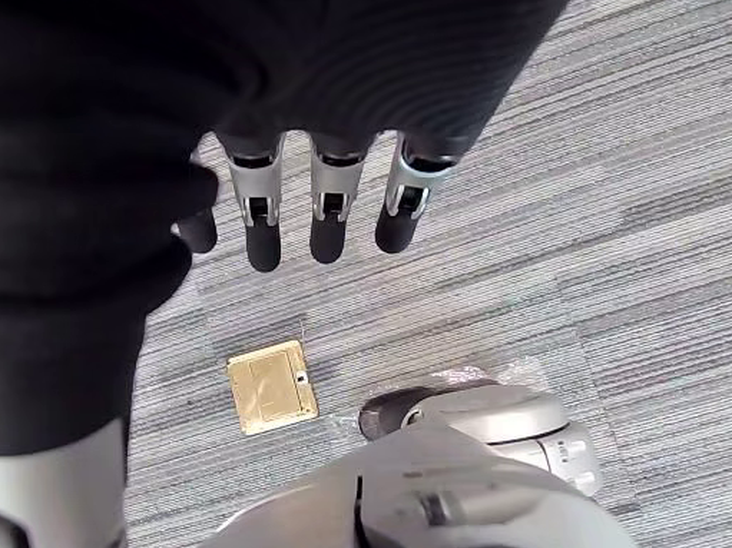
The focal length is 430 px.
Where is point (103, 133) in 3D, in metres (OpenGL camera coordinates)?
(-0.026, 0.014, -0.041)

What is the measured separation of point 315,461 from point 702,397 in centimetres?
47.8

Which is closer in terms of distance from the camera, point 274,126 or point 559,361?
point 274,126

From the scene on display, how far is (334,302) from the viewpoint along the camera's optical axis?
0.576 metres

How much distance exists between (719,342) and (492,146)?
366 mm

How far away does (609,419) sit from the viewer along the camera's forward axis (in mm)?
553

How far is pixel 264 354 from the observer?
0.566 m

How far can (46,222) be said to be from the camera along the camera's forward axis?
0.129 feet

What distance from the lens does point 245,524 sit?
0.080 metres

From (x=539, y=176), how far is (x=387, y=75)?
1.898 ft

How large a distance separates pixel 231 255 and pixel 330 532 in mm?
532

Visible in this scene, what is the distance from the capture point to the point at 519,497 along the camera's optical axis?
0.128 m

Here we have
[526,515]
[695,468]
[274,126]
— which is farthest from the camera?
[695,468]

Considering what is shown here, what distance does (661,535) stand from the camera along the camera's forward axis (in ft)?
1.751

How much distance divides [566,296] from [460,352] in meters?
0.149

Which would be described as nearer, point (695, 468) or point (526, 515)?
point (526, 515)

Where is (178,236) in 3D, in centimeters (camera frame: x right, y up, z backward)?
(-2.6, 0.5, -5.9)

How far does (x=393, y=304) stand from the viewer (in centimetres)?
57.4

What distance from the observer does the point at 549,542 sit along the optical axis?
4.48 inches

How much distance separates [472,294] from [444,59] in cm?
52.3

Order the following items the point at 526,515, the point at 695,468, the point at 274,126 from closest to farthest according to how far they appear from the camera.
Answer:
the point at 274,126, the point at 526,515, the point at 695,468

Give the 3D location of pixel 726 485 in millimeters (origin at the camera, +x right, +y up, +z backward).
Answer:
(429, -254, -542)
